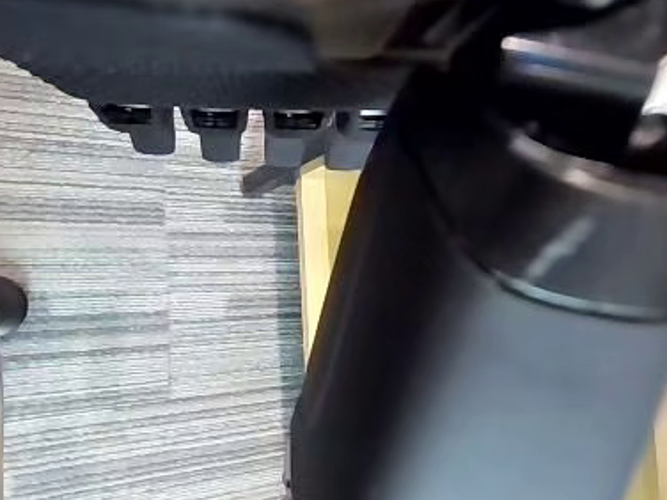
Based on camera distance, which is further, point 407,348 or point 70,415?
point 70,415

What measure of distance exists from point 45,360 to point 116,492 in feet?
0.517

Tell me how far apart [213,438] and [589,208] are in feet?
2.032

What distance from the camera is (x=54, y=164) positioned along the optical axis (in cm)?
51.6

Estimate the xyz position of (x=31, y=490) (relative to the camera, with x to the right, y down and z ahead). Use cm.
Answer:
(-29.6, 23.6, 49.4)

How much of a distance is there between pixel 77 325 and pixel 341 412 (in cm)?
54.2

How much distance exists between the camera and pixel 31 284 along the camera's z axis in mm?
500

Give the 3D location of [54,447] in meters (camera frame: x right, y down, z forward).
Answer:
(-0.279, 0.198, 0.506)

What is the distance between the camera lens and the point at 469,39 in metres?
0.043

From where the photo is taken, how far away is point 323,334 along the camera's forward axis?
0.061m

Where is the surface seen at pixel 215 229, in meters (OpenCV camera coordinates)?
(-0.140, -0.023, 0.610)

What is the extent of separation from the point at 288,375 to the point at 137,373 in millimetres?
185

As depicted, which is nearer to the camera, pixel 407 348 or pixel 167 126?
pixel 407 348

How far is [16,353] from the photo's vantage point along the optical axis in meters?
0.491

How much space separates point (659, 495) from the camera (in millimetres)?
284

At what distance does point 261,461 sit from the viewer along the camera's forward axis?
629mm

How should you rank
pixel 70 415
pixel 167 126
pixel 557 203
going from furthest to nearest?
pixel 70 415 → pixel 167 126 → pixel 557 203

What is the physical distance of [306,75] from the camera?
57 mm

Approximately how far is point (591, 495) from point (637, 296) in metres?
0.020

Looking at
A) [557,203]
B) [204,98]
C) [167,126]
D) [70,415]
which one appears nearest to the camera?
[557,203]

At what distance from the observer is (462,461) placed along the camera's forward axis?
1.95 inches
